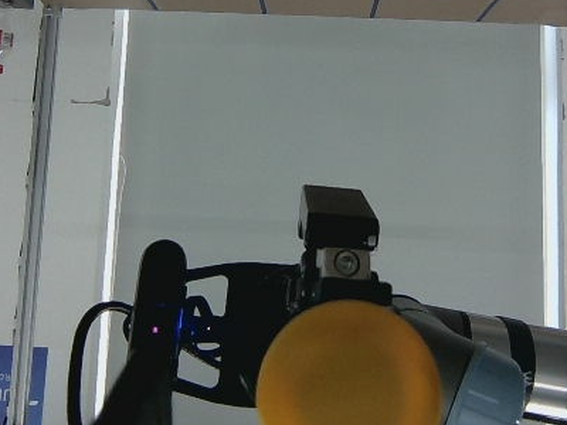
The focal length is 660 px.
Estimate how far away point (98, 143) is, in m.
2.581
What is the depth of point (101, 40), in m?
2.626
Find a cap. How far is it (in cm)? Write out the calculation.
Location: (347, 378)
Opposite edges: (258, 380), (438, 380)
Size in the image = 438 - 258 = 180 px
True size ≈ 4.6 cm
Depth = focal length · true size / size in the image = 660 · 4.6 / 180 = 16.9 cm
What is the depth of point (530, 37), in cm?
267.1
